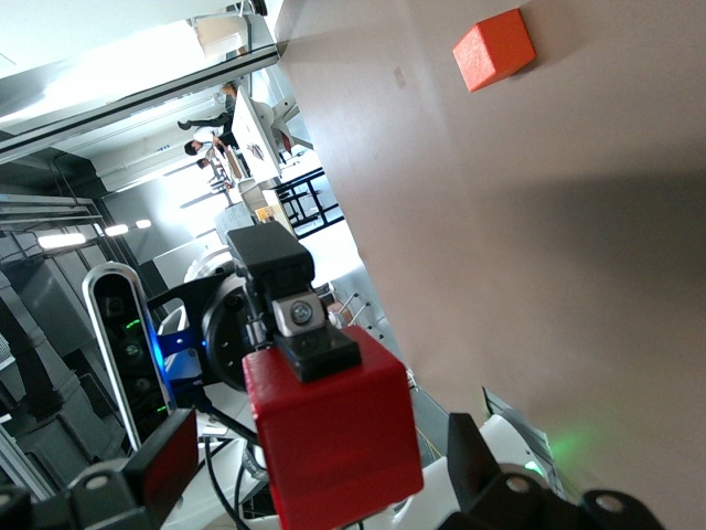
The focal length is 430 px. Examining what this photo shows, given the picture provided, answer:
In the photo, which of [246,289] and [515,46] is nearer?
[246,289]

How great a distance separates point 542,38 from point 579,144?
0.103 m

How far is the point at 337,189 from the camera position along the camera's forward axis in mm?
1291

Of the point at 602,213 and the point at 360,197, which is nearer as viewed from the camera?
the point at 602,213

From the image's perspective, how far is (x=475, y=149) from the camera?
1.830ft

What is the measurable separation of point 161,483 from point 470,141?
1.767ft

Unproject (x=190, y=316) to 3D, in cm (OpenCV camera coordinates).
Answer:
(-9.8, 2.9, 25.1)

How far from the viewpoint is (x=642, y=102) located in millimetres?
330

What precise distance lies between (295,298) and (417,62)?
534 mm

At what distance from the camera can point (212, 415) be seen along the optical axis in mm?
243

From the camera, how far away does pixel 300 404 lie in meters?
0.133

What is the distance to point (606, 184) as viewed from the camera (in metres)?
0.396

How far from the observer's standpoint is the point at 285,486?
136 millimetres

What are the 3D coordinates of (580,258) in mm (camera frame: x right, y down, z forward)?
(249, -9, 469)

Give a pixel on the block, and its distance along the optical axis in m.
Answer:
(330, 442), 0.138 m

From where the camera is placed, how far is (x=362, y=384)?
0.451 feet

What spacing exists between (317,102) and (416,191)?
471mm

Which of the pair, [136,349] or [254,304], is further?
[136,349]
